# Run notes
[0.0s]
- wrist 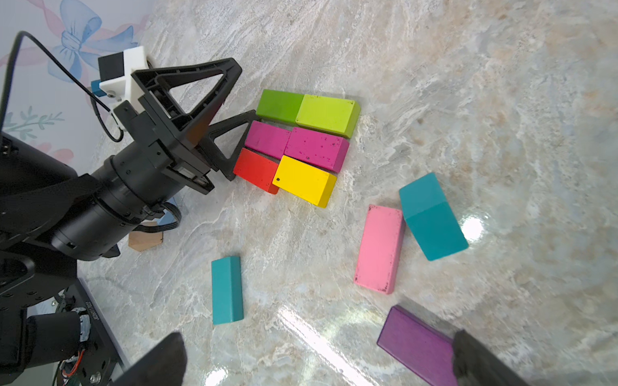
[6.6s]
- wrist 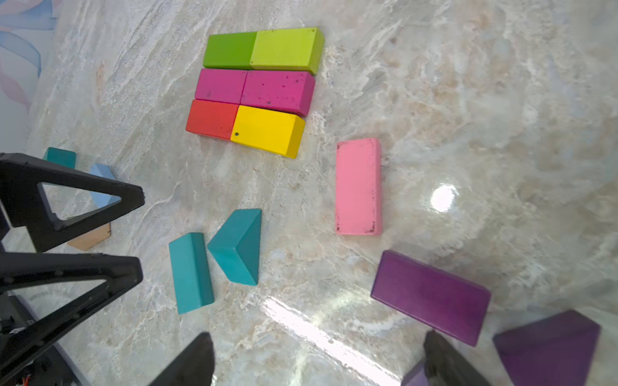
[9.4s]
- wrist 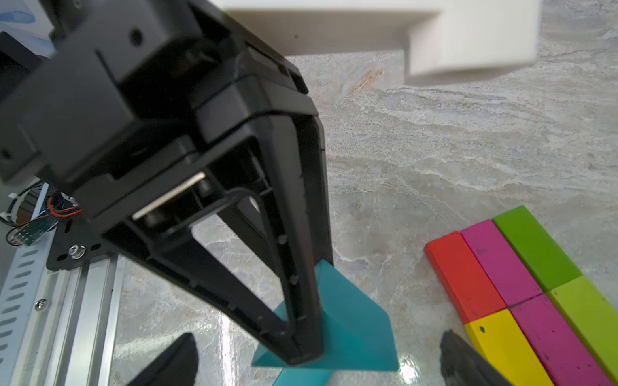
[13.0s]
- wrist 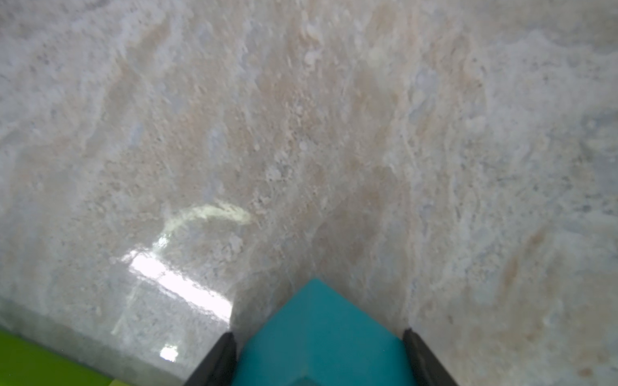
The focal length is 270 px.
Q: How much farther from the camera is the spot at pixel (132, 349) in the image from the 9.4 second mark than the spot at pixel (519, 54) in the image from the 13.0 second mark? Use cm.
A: 15.8 cm.
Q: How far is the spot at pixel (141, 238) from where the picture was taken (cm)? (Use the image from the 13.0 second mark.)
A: 9.6 cm.
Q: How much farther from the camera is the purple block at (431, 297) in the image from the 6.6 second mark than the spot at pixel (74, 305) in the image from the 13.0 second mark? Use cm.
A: 5.0 cm.
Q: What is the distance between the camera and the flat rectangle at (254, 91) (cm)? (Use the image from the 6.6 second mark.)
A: 23.2 cm.
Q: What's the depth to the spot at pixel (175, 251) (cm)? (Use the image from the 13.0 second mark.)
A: 9.7 cm.
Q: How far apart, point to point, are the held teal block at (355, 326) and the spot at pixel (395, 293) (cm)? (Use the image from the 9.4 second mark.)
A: 13.3 cm.
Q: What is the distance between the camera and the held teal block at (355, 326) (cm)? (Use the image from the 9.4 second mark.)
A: 10.3 cm.
